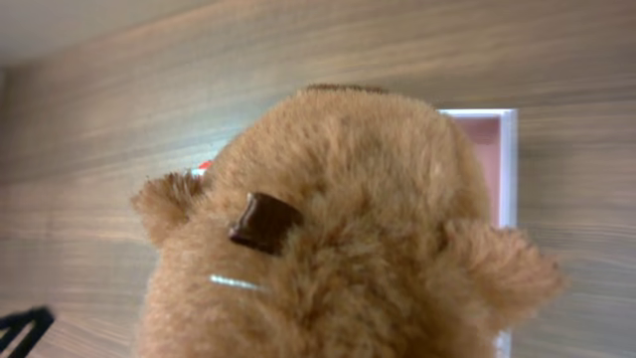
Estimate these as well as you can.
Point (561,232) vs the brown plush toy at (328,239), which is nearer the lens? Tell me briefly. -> Going with the brown plush toy at (328,239).
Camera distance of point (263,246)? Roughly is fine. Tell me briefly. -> Maybe 7 centimetres.
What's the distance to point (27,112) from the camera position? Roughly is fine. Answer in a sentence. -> I'd estimate 67 centimetres.
